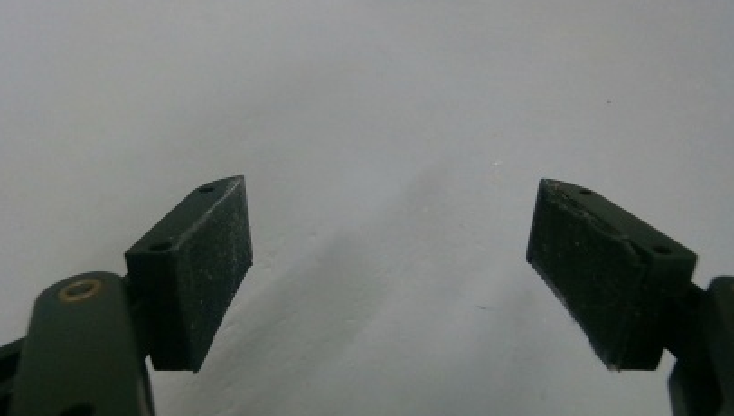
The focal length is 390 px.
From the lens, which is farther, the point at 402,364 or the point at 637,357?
the point at 402,364

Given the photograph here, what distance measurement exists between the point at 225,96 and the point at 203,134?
0.021 m

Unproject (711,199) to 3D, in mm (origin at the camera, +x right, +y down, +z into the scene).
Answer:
(150, -3, 170)

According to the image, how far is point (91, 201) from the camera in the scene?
144 millimetres

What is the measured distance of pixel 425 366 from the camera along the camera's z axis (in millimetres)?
131

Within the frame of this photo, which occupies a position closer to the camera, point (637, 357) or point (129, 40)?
point (637, 357)

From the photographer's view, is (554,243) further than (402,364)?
No

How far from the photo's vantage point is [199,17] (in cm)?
18.4

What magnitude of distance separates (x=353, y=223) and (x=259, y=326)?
50mm

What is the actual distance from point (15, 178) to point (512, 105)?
20.4 centimetres

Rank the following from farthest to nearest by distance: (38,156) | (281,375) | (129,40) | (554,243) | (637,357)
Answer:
(129,40), (38,156), (281,375), (554,243), (637,357)

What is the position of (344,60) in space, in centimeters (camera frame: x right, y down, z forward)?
(-1.0, -6.8, 18.2)

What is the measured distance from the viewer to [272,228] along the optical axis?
0.146 metres

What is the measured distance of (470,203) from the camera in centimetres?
15.8

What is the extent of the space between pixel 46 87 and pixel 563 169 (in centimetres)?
22.0

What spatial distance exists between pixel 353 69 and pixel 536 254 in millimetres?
118

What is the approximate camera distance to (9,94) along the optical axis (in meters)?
0.158

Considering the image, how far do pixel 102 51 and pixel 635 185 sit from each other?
0.787 ft

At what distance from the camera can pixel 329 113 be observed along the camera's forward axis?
0.169m

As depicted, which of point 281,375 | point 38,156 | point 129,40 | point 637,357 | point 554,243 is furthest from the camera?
point 129,40

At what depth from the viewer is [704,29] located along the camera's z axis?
8.42 inches

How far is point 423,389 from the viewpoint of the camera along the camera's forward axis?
0.128 metres

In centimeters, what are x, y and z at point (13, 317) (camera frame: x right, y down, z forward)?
(-11.5, 3.6, 12.6)
